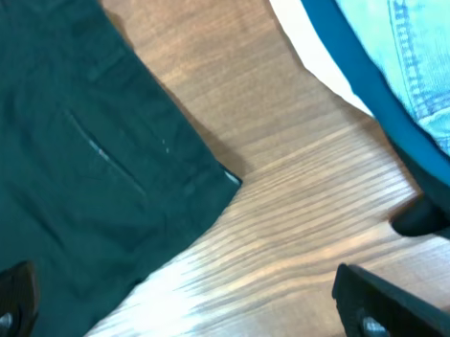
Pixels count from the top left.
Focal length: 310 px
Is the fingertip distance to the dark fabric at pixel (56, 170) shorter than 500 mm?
Yes.
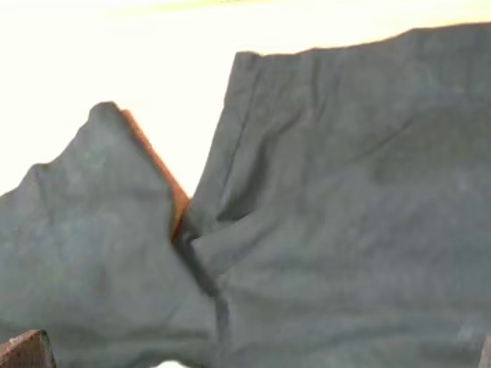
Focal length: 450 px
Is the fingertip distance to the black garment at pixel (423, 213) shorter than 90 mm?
No.
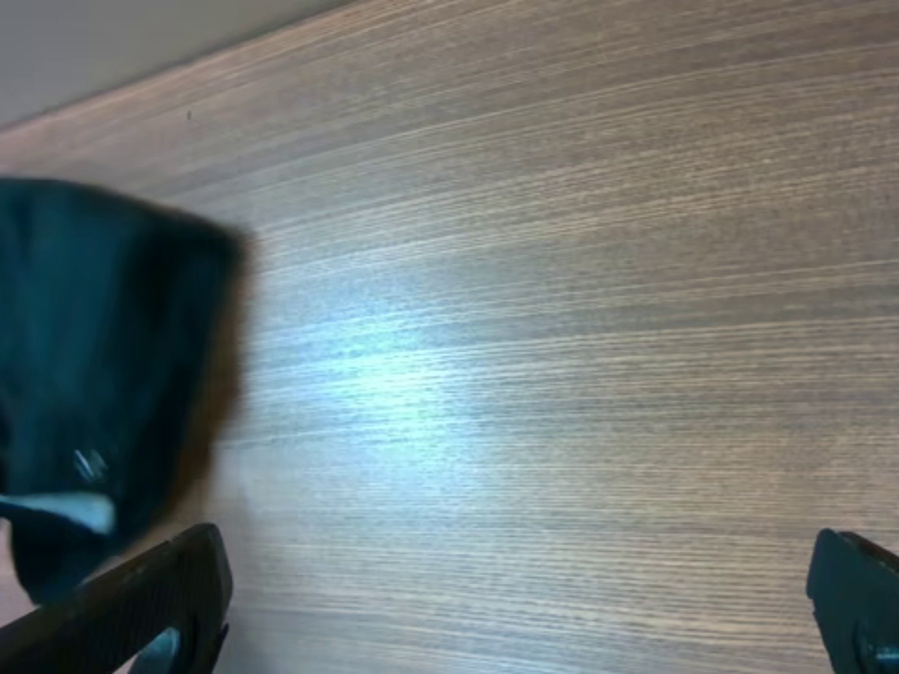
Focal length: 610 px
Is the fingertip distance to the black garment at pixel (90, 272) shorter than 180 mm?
No.
